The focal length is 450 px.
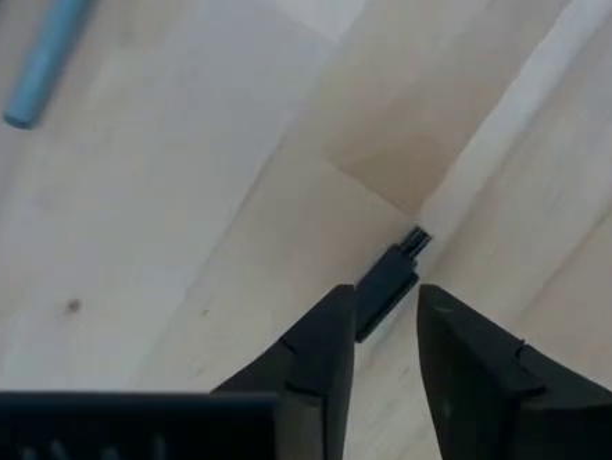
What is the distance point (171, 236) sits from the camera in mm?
152

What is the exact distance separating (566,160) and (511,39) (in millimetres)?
38

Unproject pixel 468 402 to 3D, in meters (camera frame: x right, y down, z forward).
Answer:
(0.026, 0.027, 0.069)

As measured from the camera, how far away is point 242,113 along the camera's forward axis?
139 millimetres

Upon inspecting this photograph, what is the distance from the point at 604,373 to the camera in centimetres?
13.3

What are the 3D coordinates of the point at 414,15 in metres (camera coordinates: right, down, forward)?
(0.031, -0.060, 0.124)

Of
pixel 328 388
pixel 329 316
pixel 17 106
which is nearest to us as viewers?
pixel 328 388

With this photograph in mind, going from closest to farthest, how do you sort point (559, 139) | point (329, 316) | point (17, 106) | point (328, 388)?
point (328, 388)
point (329, 316)
point (559, 139)
point (17, 106)

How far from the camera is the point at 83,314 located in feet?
0.54

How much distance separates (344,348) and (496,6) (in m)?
0.10

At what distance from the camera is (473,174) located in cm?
12.9

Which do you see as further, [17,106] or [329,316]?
[17,106]

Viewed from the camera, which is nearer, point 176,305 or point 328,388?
point 328,388

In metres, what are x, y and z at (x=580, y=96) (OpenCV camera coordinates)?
(0.078, -0.038, 0.120)

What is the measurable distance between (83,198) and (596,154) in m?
0.16

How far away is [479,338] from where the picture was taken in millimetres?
73

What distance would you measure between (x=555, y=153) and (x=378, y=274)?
0.06m

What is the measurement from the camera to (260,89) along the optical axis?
0.14 m

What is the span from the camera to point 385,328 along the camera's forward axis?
0.472 feet

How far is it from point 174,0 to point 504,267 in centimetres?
12.7

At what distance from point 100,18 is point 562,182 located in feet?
0.48

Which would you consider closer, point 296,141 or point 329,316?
point 329,316

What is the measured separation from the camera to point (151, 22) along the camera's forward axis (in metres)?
0.14
